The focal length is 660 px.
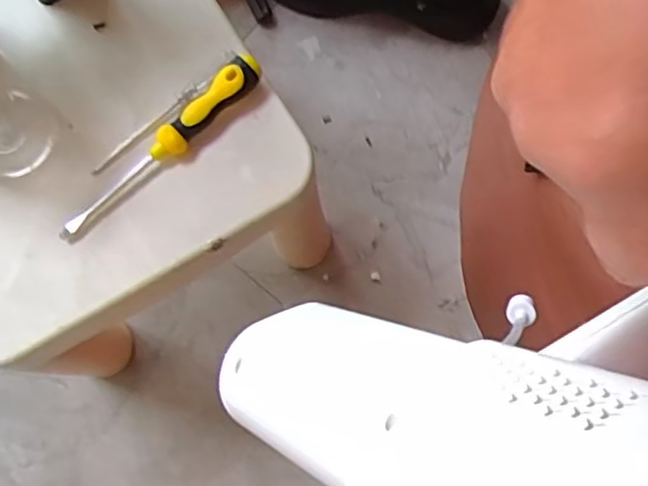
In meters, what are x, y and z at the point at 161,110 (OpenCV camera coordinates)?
(-0.105, -0.086, 0.427)

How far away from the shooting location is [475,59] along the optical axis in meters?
0.684

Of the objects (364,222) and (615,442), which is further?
(364,222)

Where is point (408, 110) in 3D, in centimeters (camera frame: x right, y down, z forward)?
(8.5, -13.4, 66.7)

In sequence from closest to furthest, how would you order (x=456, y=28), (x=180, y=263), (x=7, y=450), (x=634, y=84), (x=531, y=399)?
(x=634, y=84), (x=531, y=399), (x=180, y=263), (x=7, y=450), (x=456, y=28)

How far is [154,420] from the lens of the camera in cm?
60.9

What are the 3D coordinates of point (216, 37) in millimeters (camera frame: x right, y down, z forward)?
(-70, -135, 432)

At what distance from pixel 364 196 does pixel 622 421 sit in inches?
19.90

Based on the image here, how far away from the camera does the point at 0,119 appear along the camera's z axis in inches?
16.71

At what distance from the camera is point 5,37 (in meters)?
0.436

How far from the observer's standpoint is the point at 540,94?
14.8cm

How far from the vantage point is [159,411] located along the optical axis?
2.008 ft

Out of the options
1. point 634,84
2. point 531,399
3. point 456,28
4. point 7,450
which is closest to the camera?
point 634,84

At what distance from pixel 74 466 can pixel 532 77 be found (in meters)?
0.578

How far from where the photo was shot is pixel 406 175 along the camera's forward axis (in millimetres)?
654

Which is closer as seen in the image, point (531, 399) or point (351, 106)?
point (531, 399)

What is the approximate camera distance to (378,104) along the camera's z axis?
2.202 ft

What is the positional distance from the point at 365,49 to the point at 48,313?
42.8 centimetres

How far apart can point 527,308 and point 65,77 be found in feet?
1.059

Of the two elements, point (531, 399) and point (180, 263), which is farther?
point (180, 263)

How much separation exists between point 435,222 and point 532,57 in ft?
1.656

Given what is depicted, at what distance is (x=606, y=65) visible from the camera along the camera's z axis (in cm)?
13.1

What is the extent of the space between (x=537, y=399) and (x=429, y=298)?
0.472 meters
